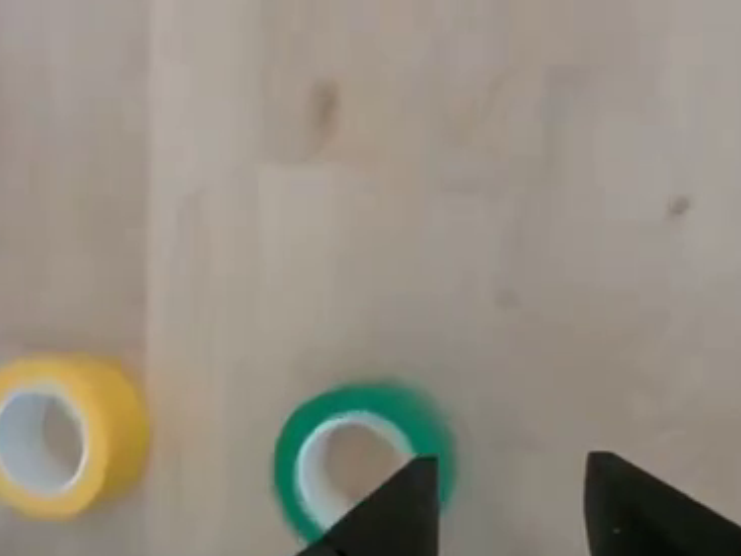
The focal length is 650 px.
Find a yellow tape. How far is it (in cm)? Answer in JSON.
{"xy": [47, 484], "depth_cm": 24.8}
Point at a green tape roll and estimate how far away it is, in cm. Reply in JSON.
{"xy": [388, 407], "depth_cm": 23.0}
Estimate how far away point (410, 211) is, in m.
0.238
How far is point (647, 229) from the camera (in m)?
0.224
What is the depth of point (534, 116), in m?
0.228
